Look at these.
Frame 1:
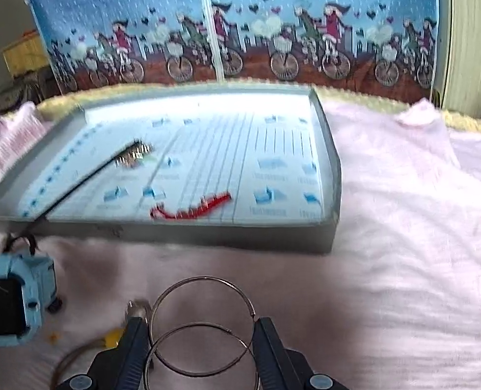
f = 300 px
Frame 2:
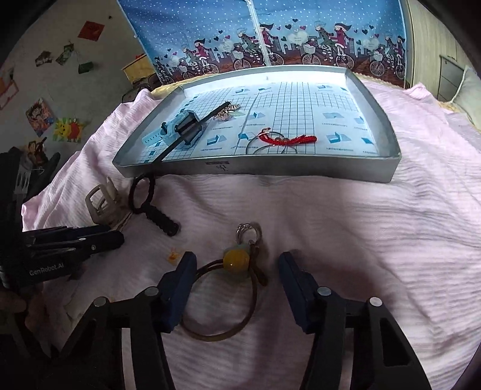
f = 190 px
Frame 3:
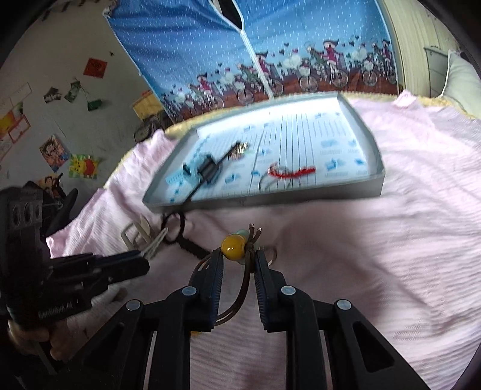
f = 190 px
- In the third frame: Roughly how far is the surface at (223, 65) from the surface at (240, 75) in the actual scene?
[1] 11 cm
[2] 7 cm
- [1] 11 cm
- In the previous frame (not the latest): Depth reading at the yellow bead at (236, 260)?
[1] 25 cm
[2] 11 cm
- [2] 11 cm
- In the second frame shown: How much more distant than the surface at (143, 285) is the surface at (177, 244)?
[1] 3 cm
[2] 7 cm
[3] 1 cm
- [1] 3 cm
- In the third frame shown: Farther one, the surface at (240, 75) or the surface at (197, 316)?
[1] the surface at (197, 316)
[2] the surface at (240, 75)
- [2] the surface at (240, 75)
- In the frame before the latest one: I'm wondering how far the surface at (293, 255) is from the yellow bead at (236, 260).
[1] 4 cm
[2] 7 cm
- [1] 4 cm
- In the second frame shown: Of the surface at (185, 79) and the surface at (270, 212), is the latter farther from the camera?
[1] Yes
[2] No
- [2] No
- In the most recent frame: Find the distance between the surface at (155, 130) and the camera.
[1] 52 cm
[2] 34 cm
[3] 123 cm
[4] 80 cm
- [3] 123 cm
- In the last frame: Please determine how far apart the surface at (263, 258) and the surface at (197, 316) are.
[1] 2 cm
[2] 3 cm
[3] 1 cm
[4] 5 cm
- [4] 5 cm
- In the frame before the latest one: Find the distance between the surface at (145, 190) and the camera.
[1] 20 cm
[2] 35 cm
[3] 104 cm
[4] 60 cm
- [1] 20 cm
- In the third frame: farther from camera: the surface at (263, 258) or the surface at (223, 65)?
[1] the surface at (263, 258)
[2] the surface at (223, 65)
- [2] the surface at (223, 65)
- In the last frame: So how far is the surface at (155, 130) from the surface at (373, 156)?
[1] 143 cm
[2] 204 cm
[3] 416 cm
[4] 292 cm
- [1] 143 cm
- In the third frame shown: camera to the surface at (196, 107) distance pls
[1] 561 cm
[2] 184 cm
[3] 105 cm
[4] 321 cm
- [3] 105 cm
